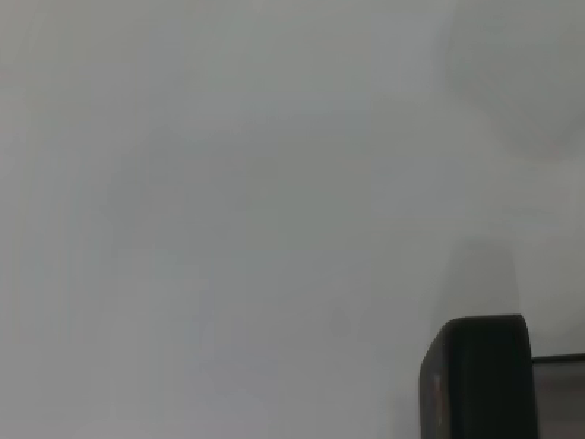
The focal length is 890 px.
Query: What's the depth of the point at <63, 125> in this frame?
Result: Approx. 39.5 cm
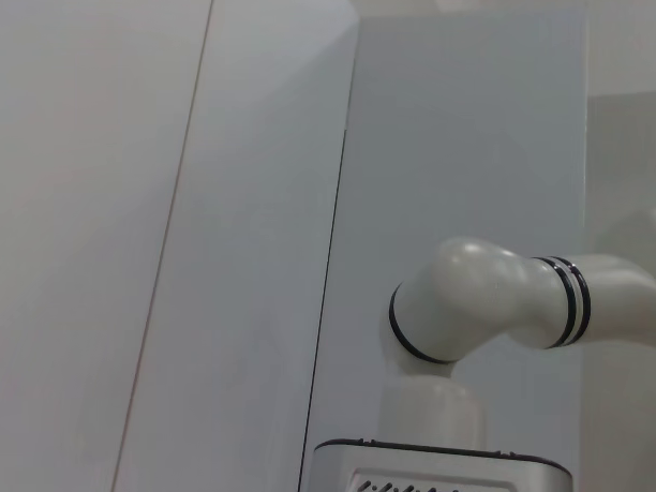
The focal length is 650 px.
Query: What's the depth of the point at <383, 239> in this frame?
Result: Approx. 104.6 cm
